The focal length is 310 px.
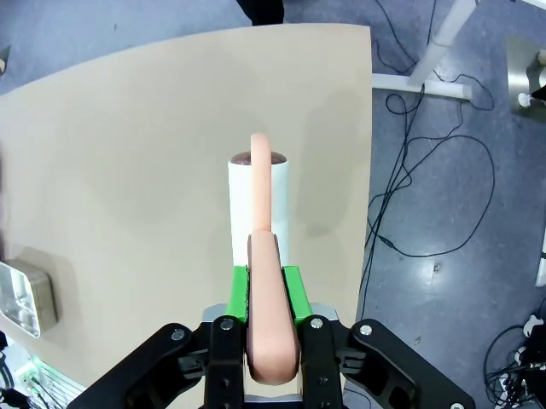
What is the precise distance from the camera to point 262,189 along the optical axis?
193 millimetres

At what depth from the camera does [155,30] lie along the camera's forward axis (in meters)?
1.358

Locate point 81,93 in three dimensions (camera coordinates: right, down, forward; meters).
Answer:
(-0.310, -0.189, 0.404)

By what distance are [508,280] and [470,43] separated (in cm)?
107.4

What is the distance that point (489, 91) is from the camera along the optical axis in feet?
3.400

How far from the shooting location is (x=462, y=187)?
43.50 inches

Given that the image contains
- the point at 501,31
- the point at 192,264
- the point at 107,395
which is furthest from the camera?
the point at 501,31

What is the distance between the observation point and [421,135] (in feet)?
3.704

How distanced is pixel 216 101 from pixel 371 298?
1110 mm

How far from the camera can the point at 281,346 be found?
10.6 centimetres

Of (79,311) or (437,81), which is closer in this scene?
(79,311)

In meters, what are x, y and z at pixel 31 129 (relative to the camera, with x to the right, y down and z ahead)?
(-0.462, -0.155, 0.442)

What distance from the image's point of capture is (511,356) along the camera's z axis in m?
1.070

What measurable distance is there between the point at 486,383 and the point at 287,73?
5.467 feet

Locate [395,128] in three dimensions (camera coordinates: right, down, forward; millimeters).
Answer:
(487, -331, 1151)

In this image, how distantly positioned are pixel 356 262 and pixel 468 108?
114.0 cm

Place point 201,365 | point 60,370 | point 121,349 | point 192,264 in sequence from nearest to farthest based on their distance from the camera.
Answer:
point 201,365 → point 192,264 → point 121,349 → point 60,370

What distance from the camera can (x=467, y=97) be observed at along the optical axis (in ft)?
3.442

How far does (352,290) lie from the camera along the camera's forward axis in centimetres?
33.6

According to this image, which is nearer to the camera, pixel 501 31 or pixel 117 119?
pixel 117 119

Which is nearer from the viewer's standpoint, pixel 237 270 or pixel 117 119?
pixel 237 270

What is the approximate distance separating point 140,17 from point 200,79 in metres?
1.509

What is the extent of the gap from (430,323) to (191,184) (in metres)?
1.238
